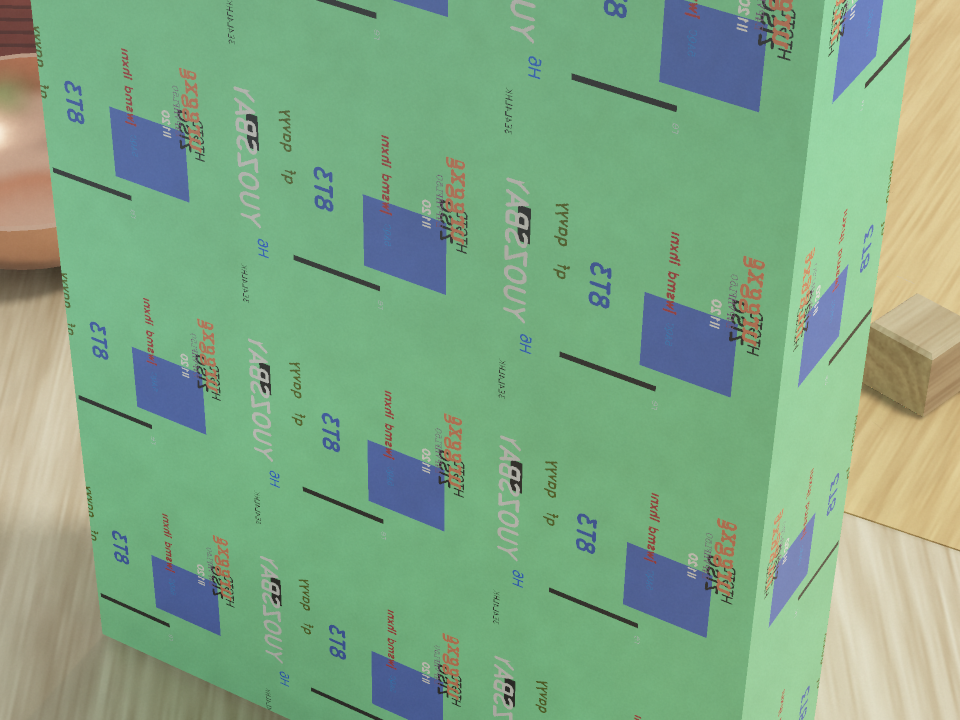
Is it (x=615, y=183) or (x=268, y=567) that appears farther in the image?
(x=268, y=567)

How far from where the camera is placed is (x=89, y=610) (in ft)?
2.409

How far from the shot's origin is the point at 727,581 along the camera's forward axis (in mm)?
573

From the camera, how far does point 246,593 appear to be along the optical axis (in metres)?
0.676

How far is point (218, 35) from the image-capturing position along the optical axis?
565mm

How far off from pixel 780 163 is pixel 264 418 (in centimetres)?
18.7

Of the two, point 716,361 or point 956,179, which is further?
point 956,179

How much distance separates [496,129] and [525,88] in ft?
0.048

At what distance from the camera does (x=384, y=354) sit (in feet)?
1.948

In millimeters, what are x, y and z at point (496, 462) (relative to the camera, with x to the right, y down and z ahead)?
(4, 26, 593)

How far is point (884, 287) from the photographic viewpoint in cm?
87.5

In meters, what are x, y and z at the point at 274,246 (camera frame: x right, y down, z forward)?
(-0.051, -0.028, 0.594)

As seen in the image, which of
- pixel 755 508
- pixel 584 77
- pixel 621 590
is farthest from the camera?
pixel 621 590

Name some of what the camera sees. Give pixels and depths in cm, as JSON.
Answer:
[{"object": "cube", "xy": [915, 355], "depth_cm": 80.2}]

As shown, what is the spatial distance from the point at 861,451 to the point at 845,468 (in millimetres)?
197

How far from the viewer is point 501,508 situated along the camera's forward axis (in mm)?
601

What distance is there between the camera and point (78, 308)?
2.124 ft

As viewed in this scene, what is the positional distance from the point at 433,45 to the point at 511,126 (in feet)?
0.082
